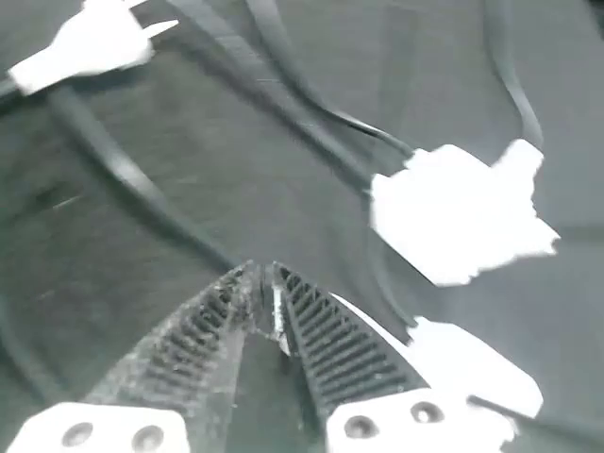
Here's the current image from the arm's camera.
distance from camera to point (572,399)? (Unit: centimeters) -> 22.7 centimeters.
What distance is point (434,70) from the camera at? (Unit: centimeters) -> 24.0 centimeters.
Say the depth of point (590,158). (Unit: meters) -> 0.278 meters.
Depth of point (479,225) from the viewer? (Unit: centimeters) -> 19.3 centimeters.
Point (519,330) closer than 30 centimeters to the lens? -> Yes.
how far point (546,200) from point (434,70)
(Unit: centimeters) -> 10.1 centimeters.
